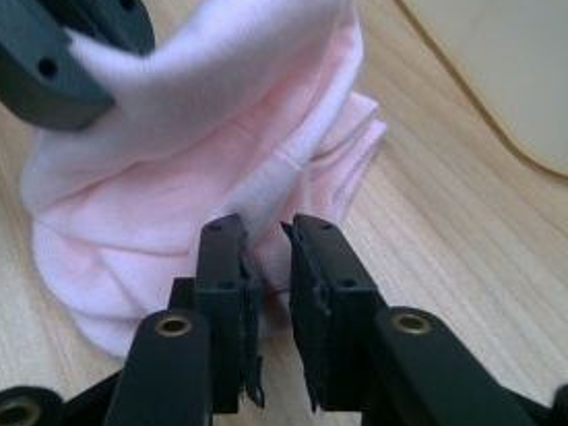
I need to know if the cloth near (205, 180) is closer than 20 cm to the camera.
yes

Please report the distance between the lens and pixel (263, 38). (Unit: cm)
7.5 cm

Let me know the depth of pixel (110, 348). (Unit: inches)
3.8 in

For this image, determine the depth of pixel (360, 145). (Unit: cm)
13.5 cm

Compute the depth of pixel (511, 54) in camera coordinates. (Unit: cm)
13.7 cm

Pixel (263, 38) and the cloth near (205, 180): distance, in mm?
40 mm

